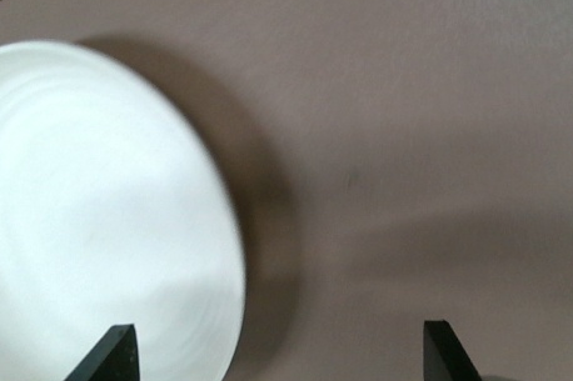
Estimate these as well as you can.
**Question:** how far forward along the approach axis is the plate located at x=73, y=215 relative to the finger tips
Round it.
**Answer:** 4 in

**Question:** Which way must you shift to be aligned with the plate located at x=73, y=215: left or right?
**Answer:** left

